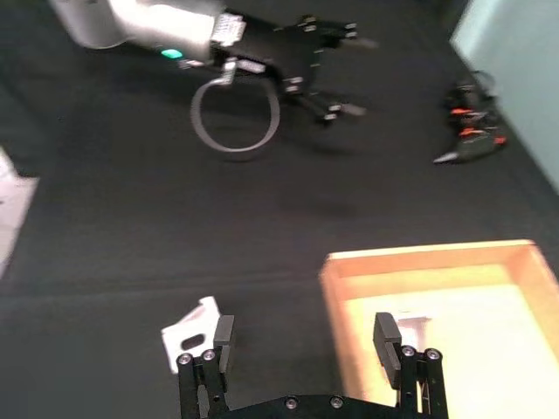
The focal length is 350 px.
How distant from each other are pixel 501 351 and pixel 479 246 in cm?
9.3

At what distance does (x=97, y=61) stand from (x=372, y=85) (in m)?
0.375

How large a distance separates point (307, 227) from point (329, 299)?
8.0cm

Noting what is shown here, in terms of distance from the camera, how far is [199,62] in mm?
319

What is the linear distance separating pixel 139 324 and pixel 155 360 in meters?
0.032

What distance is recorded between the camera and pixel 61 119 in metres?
0.380

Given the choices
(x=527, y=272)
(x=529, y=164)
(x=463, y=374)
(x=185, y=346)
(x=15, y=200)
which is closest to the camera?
(x=185, y=346)

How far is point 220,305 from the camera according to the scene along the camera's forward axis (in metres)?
0.289

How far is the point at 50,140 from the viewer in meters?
0.362

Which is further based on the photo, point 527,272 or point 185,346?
point 527,272

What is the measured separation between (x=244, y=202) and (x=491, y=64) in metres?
0.865

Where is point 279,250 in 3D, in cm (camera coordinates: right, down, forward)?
(0.1, 3.8, 32.5)

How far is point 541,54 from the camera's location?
73.8cm

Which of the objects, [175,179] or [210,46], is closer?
[210,46]

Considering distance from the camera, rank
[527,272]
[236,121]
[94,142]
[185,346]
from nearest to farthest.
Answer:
[185,346] < [527,272] < [94,142] < [236,121]

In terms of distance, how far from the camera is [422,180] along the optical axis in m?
0.404

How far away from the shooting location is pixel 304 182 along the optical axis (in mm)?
377

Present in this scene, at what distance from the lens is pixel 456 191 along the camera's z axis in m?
0.401

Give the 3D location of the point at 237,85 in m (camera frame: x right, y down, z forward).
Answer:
(-0.055, -0.165, 0.452)

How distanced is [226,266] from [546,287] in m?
0.290

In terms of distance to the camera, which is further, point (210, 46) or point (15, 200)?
point (15, 200)

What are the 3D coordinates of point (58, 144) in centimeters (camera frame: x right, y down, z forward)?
(-23.2, -7.0, 36.0)

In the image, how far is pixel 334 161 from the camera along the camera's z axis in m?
0.400
